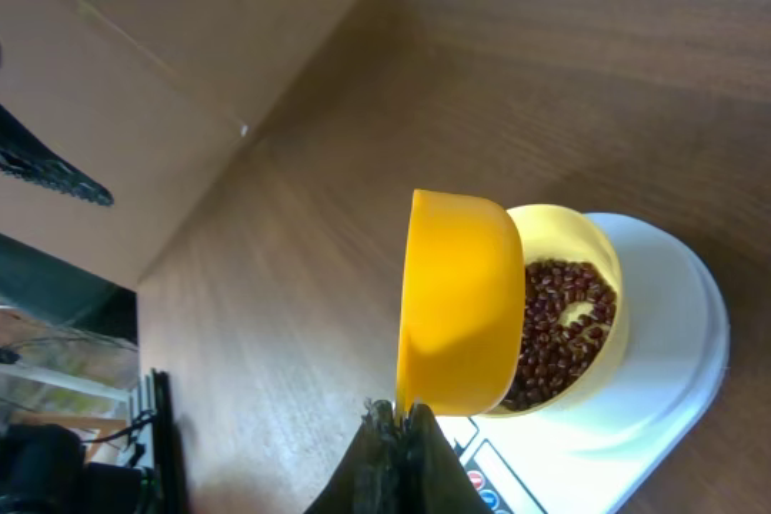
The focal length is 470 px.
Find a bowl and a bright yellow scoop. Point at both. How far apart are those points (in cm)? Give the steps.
Bowl: at (558, 234), depth ≈ 26.6 cm
Bright yellow scoop: at (463, 290), depth ≈ 11.0 cm
Gap in the image plane ≈ 7.7 cm
Depth gap = 26.6 - 11.0 = 15.6 cm
Total distance = sqrt(gap in the image plane^2 + depth gap^2) = sqrt(7.7^2 + 15.6^2) = 17.4 cm
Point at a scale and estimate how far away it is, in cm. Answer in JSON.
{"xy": [546, 464], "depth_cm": 25.1}
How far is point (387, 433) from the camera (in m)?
0.079
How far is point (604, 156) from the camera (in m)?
0.354
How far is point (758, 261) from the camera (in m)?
0.254
